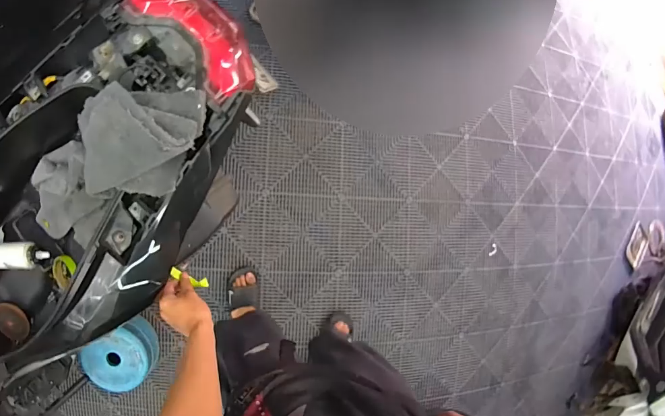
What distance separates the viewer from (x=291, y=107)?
151.8 centimetres

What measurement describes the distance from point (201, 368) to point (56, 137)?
1.785 feet

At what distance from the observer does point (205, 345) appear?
0.598 m

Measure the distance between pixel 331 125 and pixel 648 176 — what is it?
87.57 inches

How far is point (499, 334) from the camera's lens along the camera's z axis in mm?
1722

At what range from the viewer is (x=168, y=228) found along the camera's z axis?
75.5 cm

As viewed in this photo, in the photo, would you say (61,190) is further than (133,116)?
Yes

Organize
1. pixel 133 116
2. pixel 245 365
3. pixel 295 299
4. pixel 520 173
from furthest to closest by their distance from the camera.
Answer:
1. pixel 520 173
2. pixel 295 299
3. pixel 245 365
4. pixel 133 116

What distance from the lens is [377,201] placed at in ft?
5.260

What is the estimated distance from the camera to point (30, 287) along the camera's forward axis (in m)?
0.765

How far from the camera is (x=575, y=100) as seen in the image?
195.2 centimetres

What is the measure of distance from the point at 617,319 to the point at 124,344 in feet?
7.935

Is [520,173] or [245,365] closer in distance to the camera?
[245,365]

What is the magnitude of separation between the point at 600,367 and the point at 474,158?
1.610 m

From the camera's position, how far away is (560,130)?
6.269 feet

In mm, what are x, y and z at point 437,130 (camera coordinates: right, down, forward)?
(437, -312, 1663)

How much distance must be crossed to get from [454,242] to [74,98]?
146.4 cm

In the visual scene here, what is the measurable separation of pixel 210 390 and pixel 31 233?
58.9 cm

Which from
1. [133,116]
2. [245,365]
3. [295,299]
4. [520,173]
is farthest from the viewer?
[520,173]

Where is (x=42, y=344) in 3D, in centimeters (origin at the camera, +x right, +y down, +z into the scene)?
(-56.5, 28.9, 64.9)

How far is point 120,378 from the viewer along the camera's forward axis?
3.690 ft

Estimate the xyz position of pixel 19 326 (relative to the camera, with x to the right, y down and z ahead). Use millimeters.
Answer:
(-725, 301, 746)
